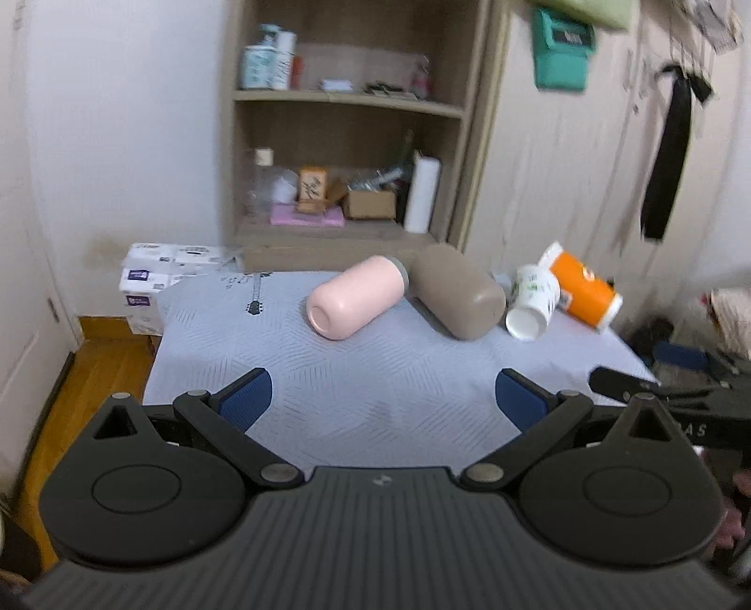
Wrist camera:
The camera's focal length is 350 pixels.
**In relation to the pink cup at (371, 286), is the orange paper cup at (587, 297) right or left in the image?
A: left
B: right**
B

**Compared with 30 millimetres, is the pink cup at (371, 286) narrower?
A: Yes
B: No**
B

